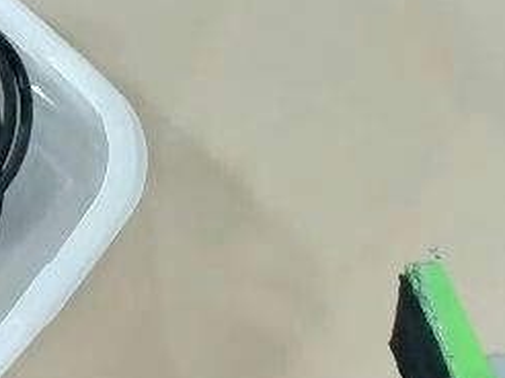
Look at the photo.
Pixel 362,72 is 0 mm above the tabletop.
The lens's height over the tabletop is 373 mm.
